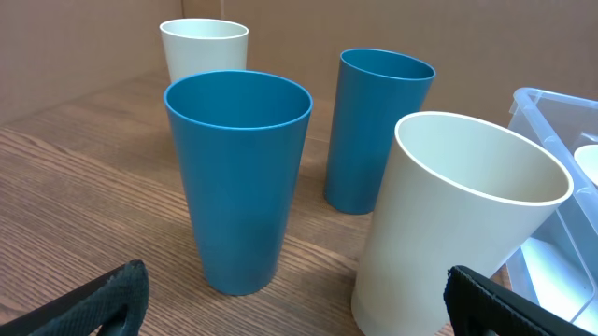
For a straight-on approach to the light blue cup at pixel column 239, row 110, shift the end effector 47 millimetres to the left and 9 millimetres up.
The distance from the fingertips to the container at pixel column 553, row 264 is 360 millimetres.
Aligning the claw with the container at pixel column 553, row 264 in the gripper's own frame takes 272 millimetres to the right and 161 millimetres down.
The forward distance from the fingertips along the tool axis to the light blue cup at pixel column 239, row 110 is 163 millimetres.
